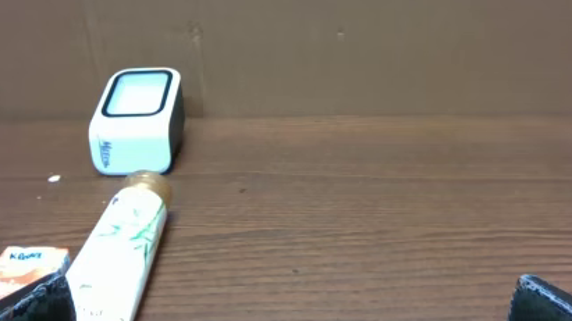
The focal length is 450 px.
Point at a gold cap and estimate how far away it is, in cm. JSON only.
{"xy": [148, 179], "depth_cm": 42.3}
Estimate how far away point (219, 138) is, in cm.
59.6
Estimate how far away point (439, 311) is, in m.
0.320
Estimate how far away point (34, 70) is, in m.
0.656
